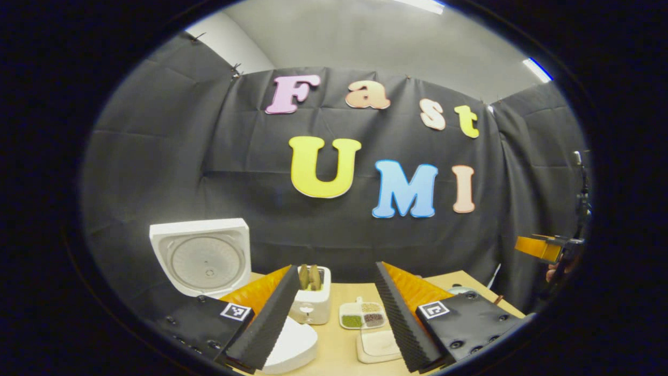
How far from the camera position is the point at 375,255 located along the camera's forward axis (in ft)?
2.66

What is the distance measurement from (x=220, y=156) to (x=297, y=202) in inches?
20.60

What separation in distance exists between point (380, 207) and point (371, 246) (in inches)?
9.07

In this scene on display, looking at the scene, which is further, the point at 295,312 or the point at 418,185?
the point at 418,185

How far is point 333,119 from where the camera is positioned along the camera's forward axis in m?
0.84

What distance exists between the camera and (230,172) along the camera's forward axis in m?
0.78

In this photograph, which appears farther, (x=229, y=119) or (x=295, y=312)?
(x=229, y=119)

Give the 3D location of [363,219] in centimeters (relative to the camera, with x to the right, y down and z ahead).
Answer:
(14.2, 17.6, 81.7)

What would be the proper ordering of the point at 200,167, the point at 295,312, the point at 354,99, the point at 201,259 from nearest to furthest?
the point at 201,259
the point at 295,312
the point at 200,167
the point at 354,99

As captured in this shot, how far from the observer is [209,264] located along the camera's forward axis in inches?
11.64

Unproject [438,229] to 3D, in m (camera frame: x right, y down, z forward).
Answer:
(0.570, 0.255, 0.786)

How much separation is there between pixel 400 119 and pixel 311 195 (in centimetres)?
66.8

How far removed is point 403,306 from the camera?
0.07 metres

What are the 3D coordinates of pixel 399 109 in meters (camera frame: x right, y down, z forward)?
(0.368, -0.510, 0.832)

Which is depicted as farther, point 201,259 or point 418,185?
point 418,185

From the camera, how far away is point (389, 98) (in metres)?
0.84

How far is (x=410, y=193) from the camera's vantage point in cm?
81.9

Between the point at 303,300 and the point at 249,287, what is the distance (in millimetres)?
426

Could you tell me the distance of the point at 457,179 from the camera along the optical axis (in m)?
0.79

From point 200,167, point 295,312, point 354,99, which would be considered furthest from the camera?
point 354,99

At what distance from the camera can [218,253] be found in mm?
317

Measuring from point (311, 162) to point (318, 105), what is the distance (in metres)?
0.37

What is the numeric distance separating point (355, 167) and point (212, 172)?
2.544 ft
